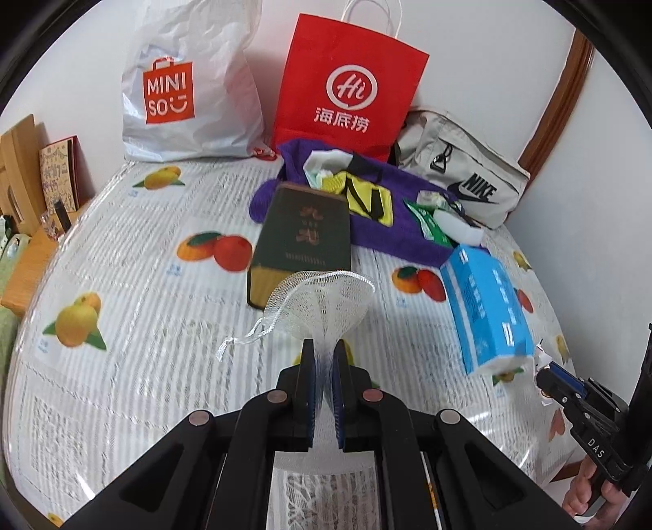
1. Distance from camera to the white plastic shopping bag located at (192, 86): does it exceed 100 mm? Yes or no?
yes
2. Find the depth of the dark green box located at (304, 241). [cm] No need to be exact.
~20 cm
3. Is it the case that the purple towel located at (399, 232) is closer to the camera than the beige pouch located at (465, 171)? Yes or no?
yes
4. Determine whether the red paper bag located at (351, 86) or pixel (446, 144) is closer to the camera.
the red paper bag located at (351, 86)
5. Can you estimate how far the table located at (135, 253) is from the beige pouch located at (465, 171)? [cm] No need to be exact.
~56 cm
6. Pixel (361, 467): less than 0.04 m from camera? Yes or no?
no
